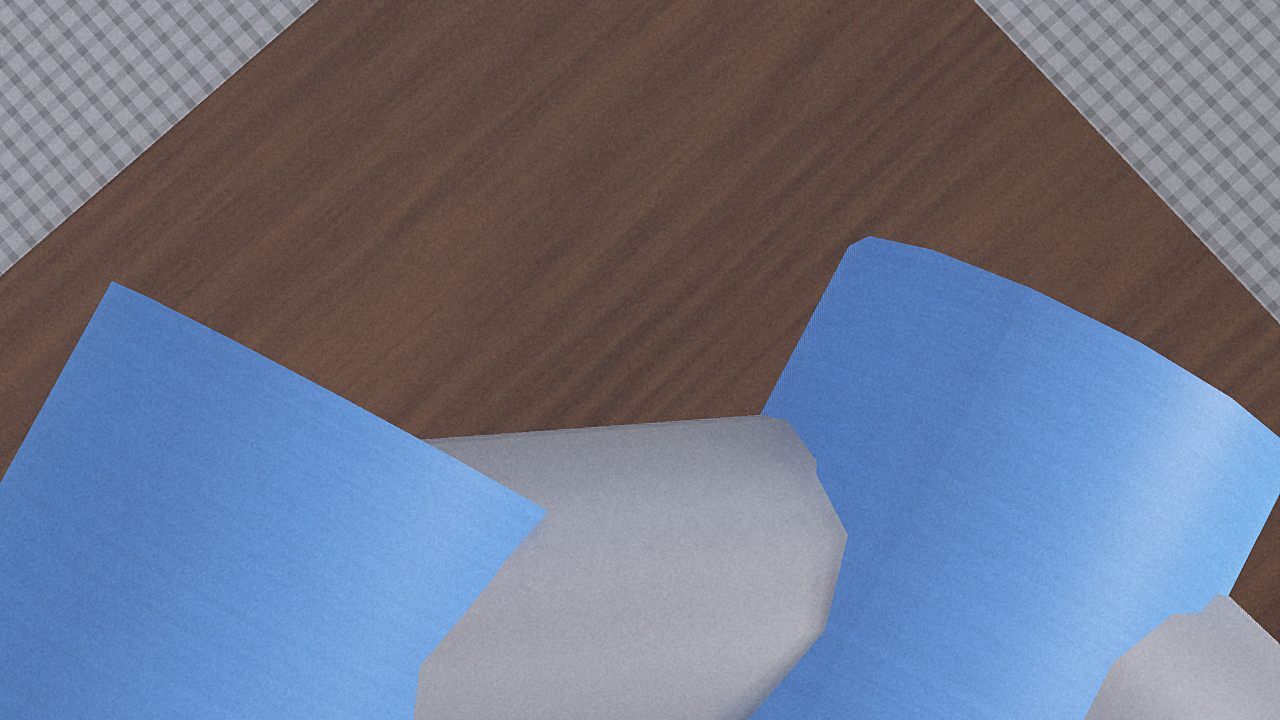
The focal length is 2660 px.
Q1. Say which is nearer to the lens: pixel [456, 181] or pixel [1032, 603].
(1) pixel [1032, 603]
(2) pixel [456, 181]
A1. 1

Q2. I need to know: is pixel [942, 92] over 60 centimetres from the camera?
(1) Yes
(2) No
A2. 1

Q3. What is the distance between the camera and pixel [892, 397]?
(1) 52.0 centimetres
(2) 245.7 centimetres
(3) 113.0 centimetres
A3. 1

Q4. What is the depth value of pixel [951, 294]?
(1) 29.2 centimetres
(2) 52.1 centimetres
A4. 2

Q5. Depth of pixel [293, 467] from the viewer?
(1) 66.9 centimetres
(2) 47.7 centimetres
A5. 2

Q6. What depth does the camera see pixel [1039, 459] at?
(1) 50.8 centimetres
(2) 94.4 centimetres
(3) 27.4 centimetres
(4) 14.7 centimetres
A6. 1

